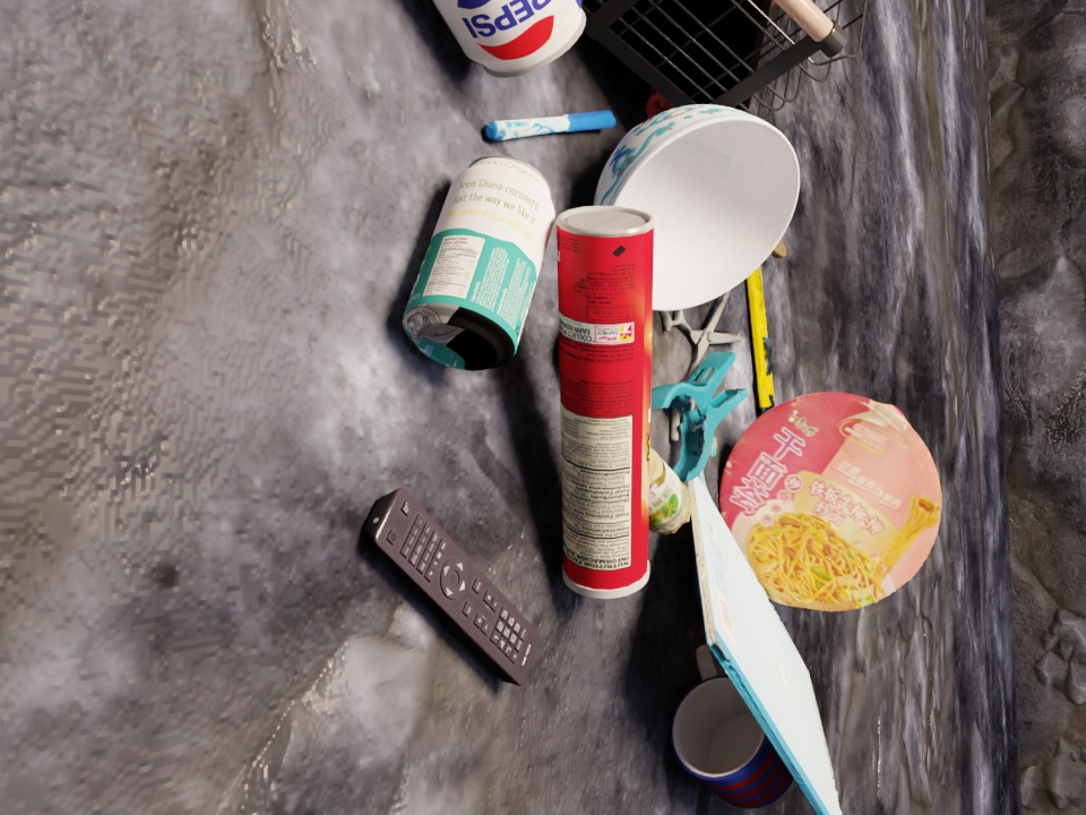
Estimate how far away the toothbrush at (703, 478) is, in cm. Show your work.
Edge pixels: (716, 434), (699, 601)
True size across the view ≈ 12.9 cm
Size in pixels = √((716 - 699)² + (601 - 434)²) = 168 px
Focal length ≈ 1040 px
Distance = focal length · true size / size in pixels = 1040 · 12.9 / 168 = 79.9 cm
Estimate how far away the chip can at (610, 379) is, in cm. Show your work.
Edge pixels: (602, 206), (602, 599)
True size across the view ≈ 21.6 cm
Size in pixels = 599 - 206 = 393 px
Distance = focal length · true size / size in pixels = 1040 · 21.6 / 393 = 57.2 cm
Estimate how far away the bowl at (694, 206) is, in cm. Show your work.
Edge pixels: (595, 205), (755, 115)
True size across the view ≈ 12.1 cm
Size in pixels = √((755 - 595)² + (205 - 115)²) = 184 px
Distance = focal length · true size / size in pixels = 1040 · 12.1 / 184 = 68.4 cm
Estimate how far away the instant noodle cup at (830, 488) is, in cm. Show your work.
Edge pixels: (719, 500), (942, 500)
True size across the view ≈ 18.7 cm
Size in pixels = 942 - 719 = 223 px
Distance = focal length · true size / size in pixels = 1040 · 18.7 / 223 = 87.2 cm
